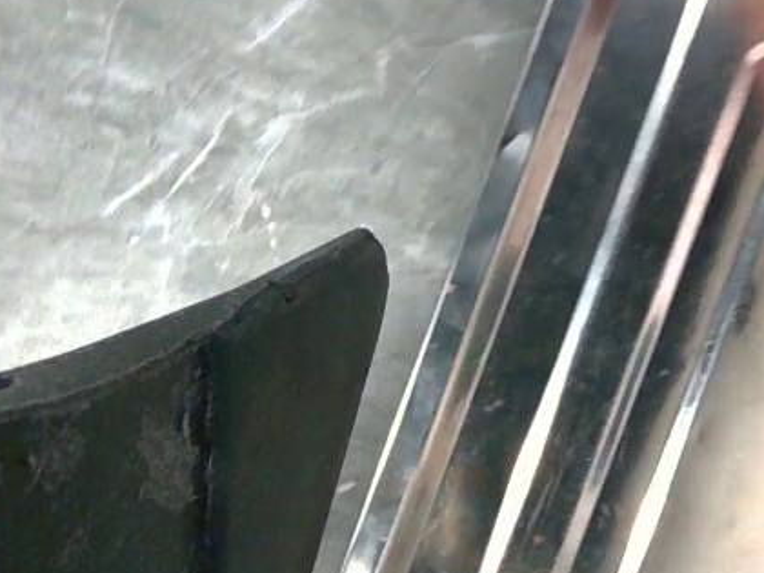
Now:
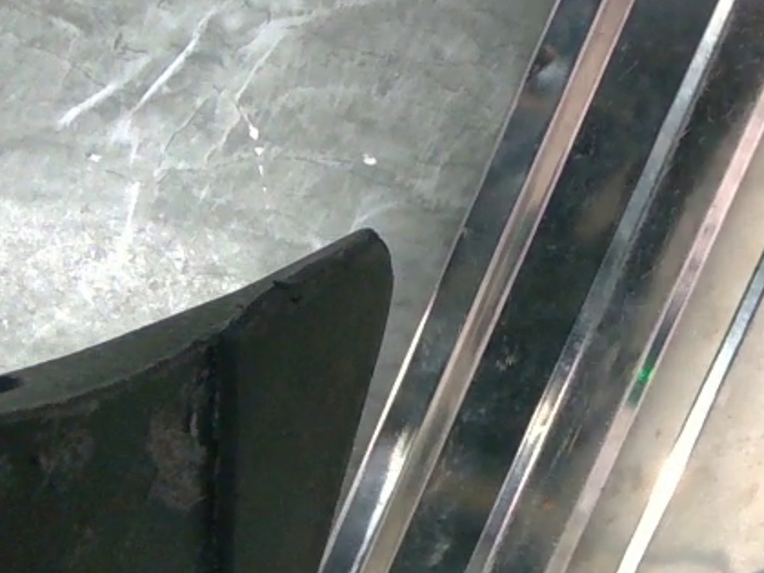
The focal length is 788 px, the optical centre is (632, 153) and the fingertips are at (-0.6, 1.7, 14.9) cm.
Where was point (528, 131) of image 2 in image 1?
[500, 198]
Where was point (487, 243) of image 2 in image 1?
[470, 298]
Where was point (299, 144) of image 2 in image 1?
[304, 219]
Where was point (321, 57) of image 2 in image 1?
[321, 144]
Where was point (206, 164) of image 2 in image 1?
[226, 241]
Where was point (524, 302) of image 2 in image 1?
[507, 351]
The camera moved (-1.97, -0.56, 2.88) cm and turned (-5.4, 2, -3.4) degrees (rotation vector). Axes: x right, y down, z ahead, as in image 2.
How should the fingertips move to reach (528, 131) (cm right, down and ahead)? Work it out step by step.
Same point in image 1: (500, 198)
Lens distortion: small
With the camera's turn undone = (500, 198) rotated by (5.4, -2, 3.4) degrees = (471, 115)
Parallax in x = 471 - 528 = -57 px
Pixels from centre = 471 - 632 = -161 px
Depth = (focal length * move right - pixels from centre * move ahead) / parallax = (788 * (-1.97) - (-161) * 2.88) / (-57) = (-1552.36 - (-463.68)) / (-57) = -1088.68 / (-57) = 19.1 cm
Right of the camera = (x - centre x) * depth / focal length = (528 - 632) * 19.1 / 788 = -2.5 cm
Down from the camera = (y - centre y) * depth / focal length = (131 - 153) * 19.1 / 788 = -0.5 cm
From the fingertips = (right, down, depth) - fingertips = (-2.5, -0.5, 19.1) - (-0.6, 1.7, 14.9) = (-1.9, -2.2, 4.2) cm
Between the fingers? no
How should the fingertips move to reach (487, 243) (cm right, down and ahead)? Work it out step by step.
Same point in image 1: (470, 298)
Lens distortion: small
With the camera's turn undone = (470, 298) rotated by (5.4, -2, 3.4) degrees = (437, 213)
Parallax in x = 437 - 487 = -50 px
Pixels from centre = 437 - 632 = -195 px
Depth = (focal length * move right - pixels from centre * move ahead) / parallax = (788 * (-1.97) - (-195) * 2.88) / (-50) = (-1552.36 - (-561.6)) / (-50) = -990.76 / (-50) = 19.8 cm
Right of the camera = (x - centre x) * depth / focal length = (487 - 632) * 19.8 / 788 = -3.6 cm
Down from the camera = (y - centre y) * depth / focal length = (243 - 153) * 19.8 / 788 = 2.3 cm
From the fingertips = (right, down, depth) - fingertips = (-3.6, 2.3, 19.8) - (-0.6, 1.7, 14.9) = (-3.0, 0.6, 4.9) cm
Between the fingers? no
